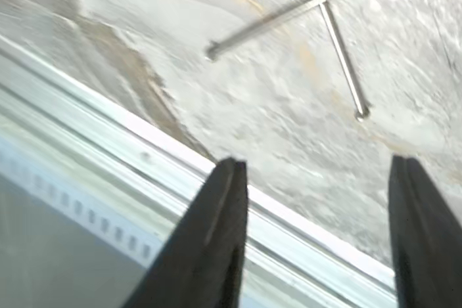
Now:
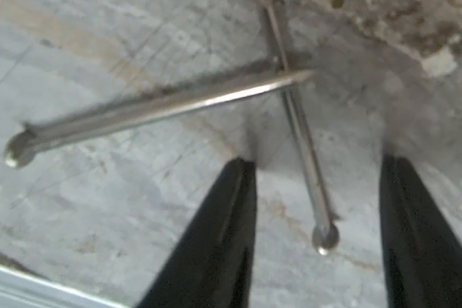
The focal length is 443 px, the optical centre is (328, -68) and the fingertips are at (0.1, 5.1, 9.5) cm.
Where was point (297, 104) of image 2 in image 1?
[332, 19]
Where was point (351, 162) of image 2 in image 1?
[367, 59]
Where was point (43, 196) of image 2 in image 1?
[219, 93]
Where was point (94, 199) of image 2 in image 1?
[243, 95]
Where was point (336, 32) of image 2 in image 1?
out of view
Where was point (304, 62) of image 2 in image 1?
out of view
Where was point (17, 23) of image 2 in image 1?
out of view
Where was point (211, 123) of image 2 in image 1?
[294, 36]
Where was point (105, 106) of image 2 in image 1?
[246, 27]
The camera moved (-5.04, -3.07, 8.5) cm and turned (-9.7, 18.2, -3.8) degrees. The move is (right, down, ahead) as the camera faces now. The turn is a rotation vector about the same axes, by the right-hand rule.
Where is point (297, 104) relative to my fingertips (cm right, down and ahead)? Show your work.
Same point in image 1: (332, 19)
Lens distortion: small
With the camera's turn undone = (332, 19) rotated by (9.7, -18.2, 3.8) degrees = (184, -60)
Shift in y = -60 - 104 = -164 px
Pixels from centre = -60 - (-68) = 8 px
Depth = (focal length * move down - pixels from centre * move ahead) / shift = (443 * (-3.07) - 8 * 8.5) / (-164) = (-1360.01 - 68) / (-164) = -1428.01 / (-164) = 8.7 cm
Right of the camera ≈ -0.6 cm
Down from the camera ≈ 3.2 cm
Offset = (right, down, depth) - fingertips = (-0.6, 3.2, 8.7) - (0.1, 5.1, 9.5) = (-0.7, -1.9, -0.8) cm
Between the fingers? no
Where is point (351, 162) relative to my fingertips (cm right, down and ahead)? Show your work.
Same point in image 1: (367, 59)
Lens distortion: small
With the camera's turn undone = (367, 59) rotated by (9.7, -18.2, 3.8) degrees = (219, -20)
Shift in y = -20 - 162 = -182 px
Pixels from centre = -20 - (-68) = 48 px
Depth = (focal length * move down - pixels from centre * move ahead) / shift = (443 * (-3.07) - 48 * 8.5) / (-182) = (-1360.01 - 408) / (-182) = -1768.01 / (-182) = 9.7 cm
Right of the camera ≈ 0.5 cm
Down from the camera ≈ 4.7 cm
Offset = (right, down, depth) - fingertips = (0.5, 4.7, 9.7) - (0.1, 5.1, 9.5) = (0.4, -0.4, 0.2) cm
Between the fingers? yes
